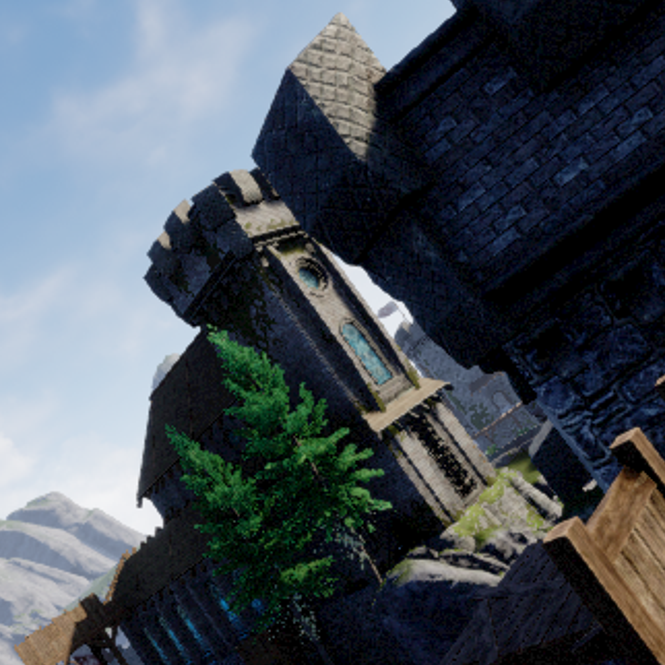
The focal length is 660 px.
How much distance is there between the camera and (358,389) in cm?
3249

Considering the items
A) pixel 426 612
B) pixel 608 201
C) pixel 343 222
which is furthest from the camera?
pixel 426 612

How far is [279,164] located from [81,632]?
141 feet

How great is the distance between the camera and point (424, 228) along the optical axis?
23.9 ft

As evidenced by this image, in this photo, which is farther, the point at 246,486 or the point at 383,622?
the point at 246,486

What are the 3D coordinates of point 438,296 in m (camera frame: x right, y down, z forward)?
(1.17, -0.36, 7.39)

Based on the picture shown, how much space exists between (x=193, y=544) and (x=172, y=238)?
17.9 m

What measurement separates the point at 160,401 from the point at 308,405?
20863mm

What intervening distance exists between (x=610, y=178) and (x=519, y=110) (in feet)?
3.84

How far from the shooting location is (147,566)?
43.5m

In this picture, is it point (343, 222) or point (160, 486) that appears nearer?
point (343, 222)

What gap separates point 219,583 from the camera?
37009mm

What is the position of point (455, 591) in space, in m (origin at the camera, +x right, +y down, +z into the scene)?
(4.88, 10.36, 25.23)

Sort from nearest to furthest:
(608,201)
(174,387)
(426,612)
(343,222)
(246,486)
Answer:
(608,201)
(343,222)
(426,612)
(246,486)
(174,387)

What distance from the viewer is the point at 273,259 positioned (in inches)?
1324

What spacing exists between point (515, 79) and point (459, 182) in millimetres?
1146

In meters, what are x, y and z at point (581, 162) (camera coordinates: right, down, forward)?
(2.54, -1.70, 7.03)

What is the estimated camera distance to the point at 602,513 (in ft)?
9.21

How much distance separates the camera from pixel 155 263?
1404 inches

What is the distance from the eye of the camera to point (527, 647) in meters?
6.52

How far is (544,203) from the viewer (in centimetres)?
709

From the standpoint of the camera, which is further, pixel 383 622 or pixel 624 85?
pixel 383 622

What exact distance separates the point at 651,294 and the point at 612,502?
487 cm
